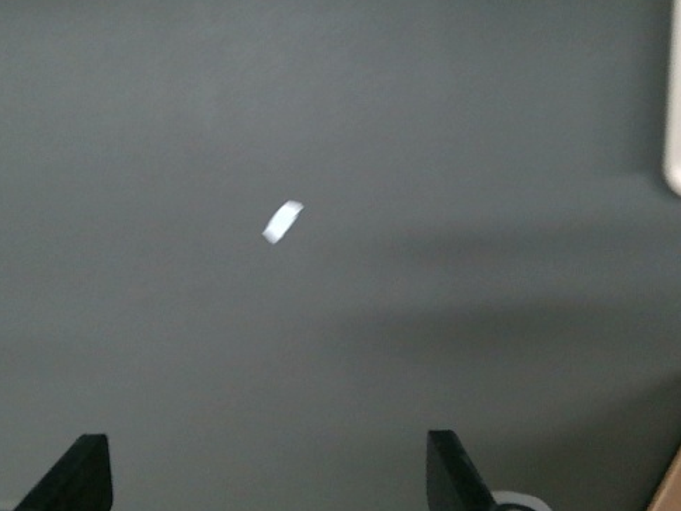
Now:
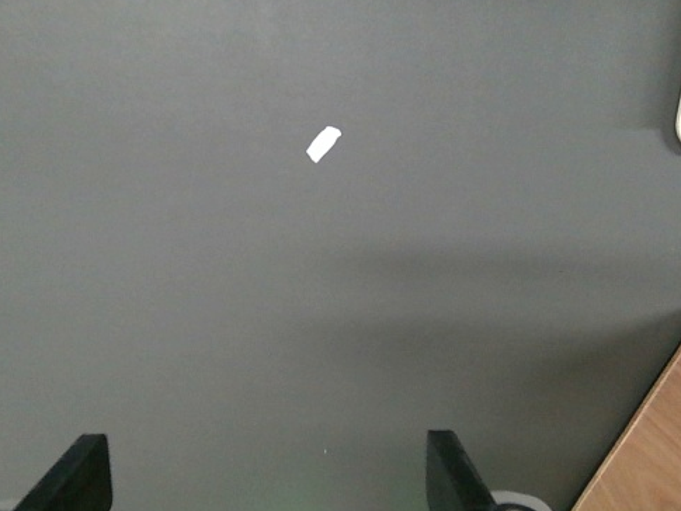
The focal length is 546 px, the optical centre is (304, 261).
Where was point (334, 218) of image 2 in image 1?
[303, 297]
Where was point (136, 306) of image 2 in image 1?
[109, 402]
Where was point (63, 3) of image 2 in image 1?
[2, 103]
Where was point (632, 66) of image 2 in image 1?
[608, 109]
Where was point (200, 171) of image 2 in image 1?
[158, 260]
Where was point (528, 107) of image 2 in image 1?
[498, 163]
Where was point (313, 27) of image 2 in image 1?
[258, 102]
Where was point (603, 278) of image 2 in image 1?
[604, 338]
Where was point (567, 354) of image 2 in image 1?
[575, 422]
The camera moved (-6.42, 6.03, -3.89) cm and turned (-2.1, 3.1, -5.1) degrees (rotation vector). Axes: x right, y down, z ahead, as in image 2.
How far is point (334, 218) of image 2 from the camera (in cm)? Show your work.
Same point in image 1: (303, 297)
Lens distortion: small
Without the rotation = (303, 297) rotated by (2.1, -3.1, 5.1) degrees = (271, 275)
Parallax in x = 271 − 334 = -63 px
Pixels from centre = 271 − 304 = -33 px
Depth = (focal length × move right − pixels from centre × move ahead) / parallax = (546 × (-6.42) − (-33) × (-3.89)) / (-63) = (-3505.32 − 128.37) / (-63) = -3633.69 / (-63) = 57.7 cm
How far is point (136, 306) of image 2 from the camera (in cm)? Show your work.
Same point in image 1: (109, 402)
Lens distortion: small
Without the rotation = (109, 402) rotated by (2.1, -3.1, 5.1) degrees = (66, 364)
Parallax in x = 66 − 136 = -70 px
Pixels from centre = 66 − 304 = -238 px
Depth = (focal length × move right − pixels from centre × move ahead) / parallax = (546 × (-6.42) − (-238) × (-3.89)) / (-70) = (-3505.32 − 925.82) / (-70) = -4431.14 / (-70) = 63.3 cm
